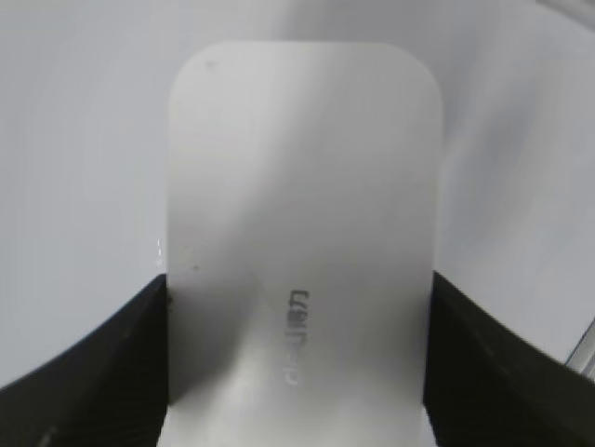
The z-distance from the camera to the eraser located at (303,242) is 11 cm.
Between pixel (336,335) and pixel (59,208), the one that lies farther from the camera is pixel (59,208).
The nearer to the camera, of pixel (171,349) and pixel (531,351), is pixel (531,351).
The range from the camera to pixel (284,347) is 11 cm.
From the lens, pixel (194,344) is about 11 cm away.
From the viewpoint of this photo, pixel (416,163) is 10 cm away.
Pixel (171,349) and the eraser located at (303,242) sit about 4 cm from each other.
Pixel (194,344) and pixel (531,351) are 7 cm apart.
